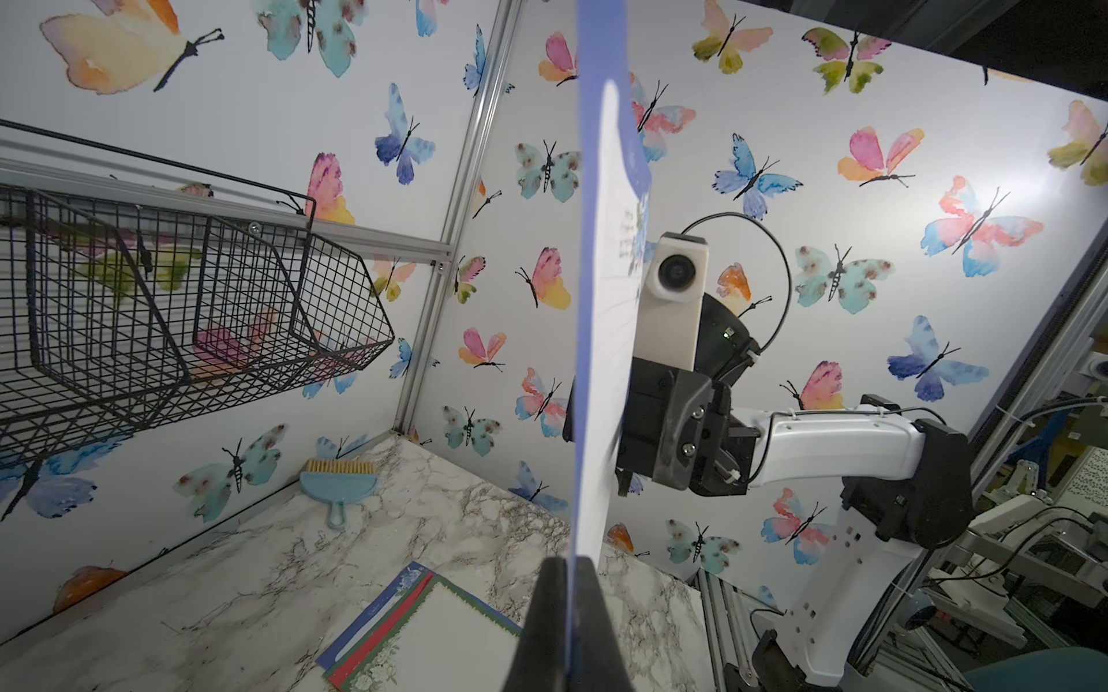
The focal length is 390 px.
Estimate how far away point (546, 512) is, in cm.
90.0
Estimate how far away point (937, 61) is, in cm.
59.8
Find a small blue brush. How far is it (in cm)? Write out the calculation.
Location: (338, 479)
Opposite edges: (307, 460), (359, 502)
Apparent size = √((359 − 307)² + (502 − 460)²) = 67 px
Real size ≈ 11.9 cm
Depth = focal length × real size ÷ apparent size = 390 × 11.9 ÷ 67 = 69.3 cm
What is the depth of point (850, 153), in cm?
64.5
